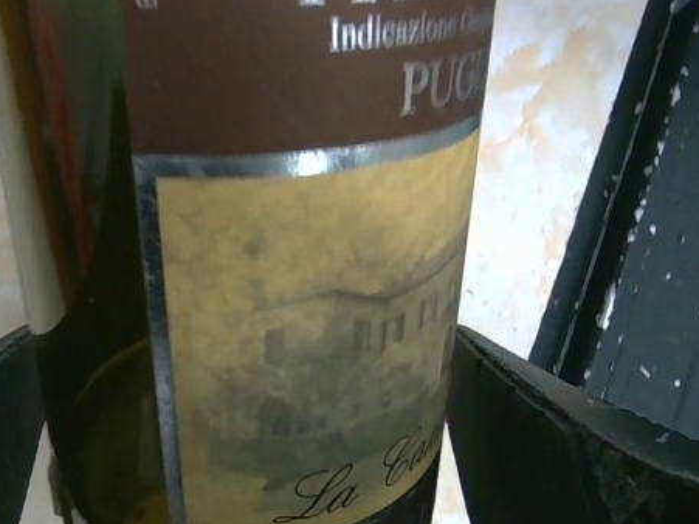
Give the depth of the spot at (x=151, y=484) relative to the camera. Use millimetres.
96 mm
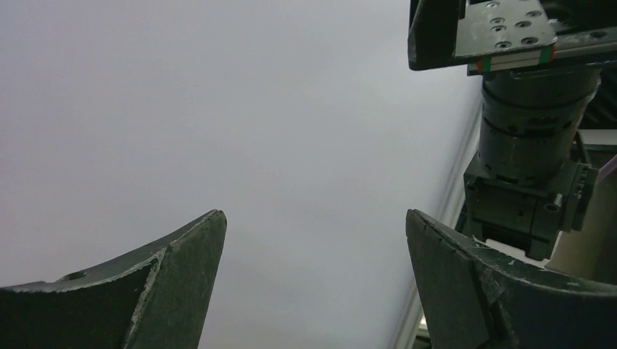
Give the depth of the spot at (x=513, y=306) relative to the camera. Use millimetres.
68 mm
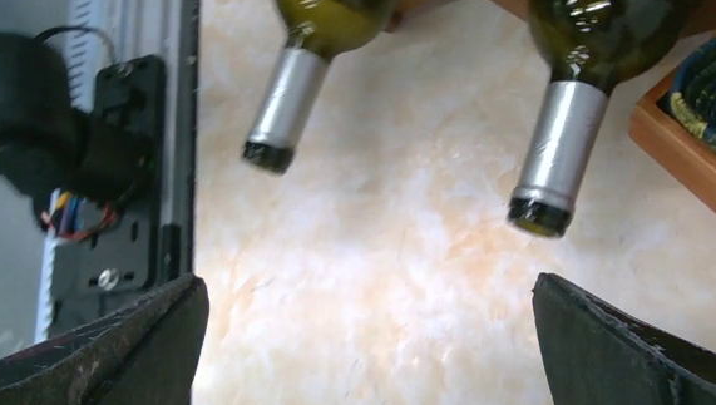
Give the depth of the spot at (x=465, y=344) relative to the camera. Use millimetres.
320 mm
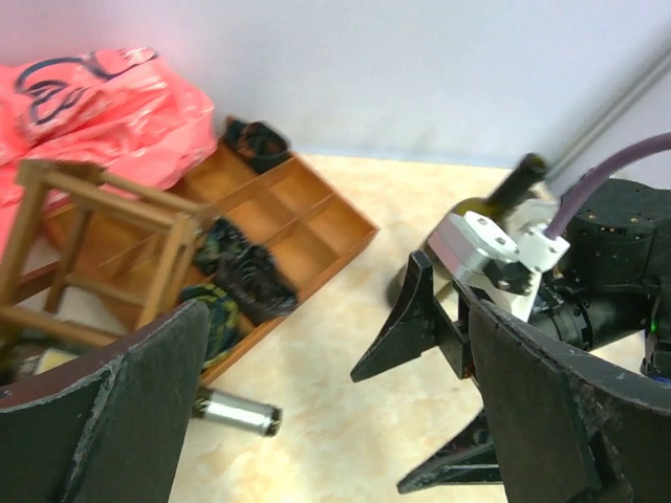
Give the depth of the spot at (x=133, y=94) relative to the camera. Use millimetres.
507 mm
